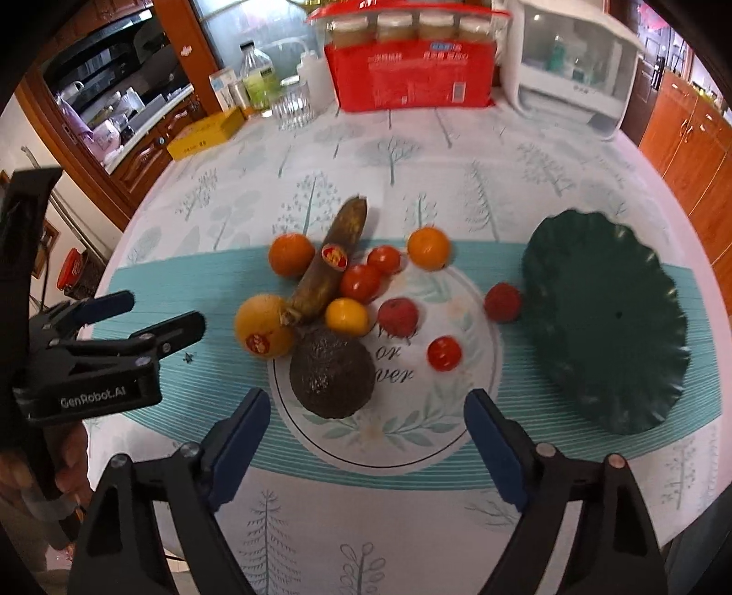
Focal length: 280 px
the surface at (427, 524) z distance from camera: 168 millimetres
distance from camera to the surface at (320, 368): 176 millimetres
foreground pick, the surface at (332, 170) vs the surface at (190, 154): The surface at (332, 170)
